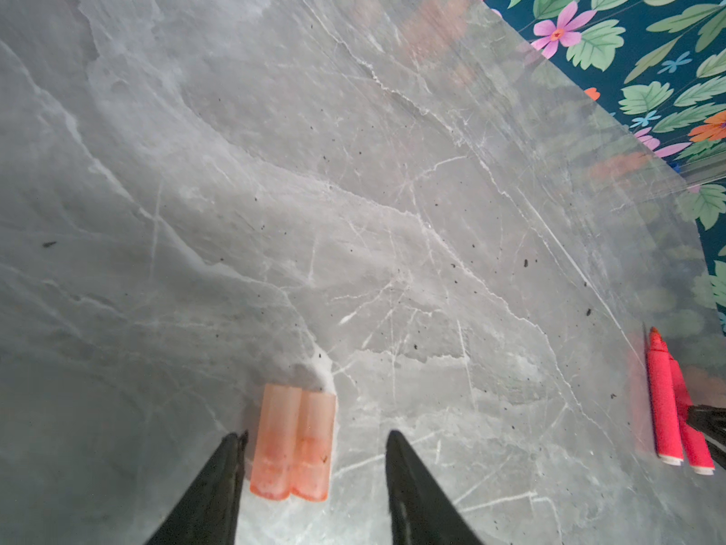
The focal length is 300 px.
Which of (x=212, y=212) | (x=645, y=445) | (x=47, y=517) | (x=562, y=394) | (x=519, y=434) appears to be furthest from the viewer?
(x=645, y=445)

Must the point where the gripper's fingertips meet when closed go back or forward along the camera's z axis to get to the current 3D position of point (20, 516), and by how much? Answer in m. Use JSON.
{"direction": "back", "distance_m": 0.020}

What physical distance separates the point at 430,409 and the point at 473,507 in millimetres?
58

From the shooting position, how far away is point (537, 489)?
0.217m

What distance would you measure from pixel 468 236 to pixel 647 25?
1.236 feet

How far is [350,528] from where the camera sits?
13.3 centimetres

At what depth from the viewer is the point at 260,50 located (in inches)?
5.91

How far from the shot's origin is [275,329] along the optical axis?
0.421ft

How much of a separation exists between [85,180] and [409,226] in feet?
0.520

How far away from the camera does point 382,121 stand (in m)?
0.195

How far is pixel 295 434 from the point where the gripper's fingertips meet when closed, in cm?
2.5

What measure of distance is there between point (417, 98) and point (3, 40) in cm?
21.0

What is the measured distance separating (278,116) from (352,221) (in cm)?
6.3

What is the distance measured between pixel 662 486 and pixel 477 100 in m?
0.371

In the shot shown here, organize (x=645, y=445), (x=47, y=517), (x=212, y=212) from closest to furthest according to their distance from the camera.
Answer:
(x=47, y=517) → (x=212, y=212) → (x=645, y=445)

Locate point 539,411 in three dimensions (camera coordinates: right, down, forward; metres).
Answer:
(0.122, 0.092, 0.235)

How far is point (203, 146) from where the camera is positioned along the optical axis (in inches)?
4.86

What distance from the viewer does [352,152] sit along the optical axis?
0.572 feet

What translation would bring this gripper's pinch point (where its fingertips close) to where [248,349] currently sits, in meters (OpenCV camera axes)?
(-0.032, -0.022, 0.028)

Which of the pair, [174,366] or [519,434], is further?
[519,434]

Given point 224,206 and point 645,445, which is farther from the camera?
point 645,445

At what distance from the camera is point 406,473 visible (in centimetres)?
8.0

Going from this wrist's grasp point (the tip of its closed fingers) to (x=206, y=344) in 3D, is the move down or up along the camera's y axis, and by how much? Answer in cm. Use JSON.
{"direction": "up", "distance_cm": 2.6}

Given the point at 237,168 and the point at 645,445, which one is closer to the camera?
the point at 237,168

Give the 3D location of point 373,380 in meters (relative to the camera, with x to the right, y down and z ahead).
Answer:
(0.004, 0.051, 0.155)

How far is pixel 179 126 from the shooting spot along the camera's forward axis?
119 millimetres

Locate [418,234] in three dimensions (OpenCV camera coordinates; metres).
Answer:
(0.032, -0.022, 0.195)
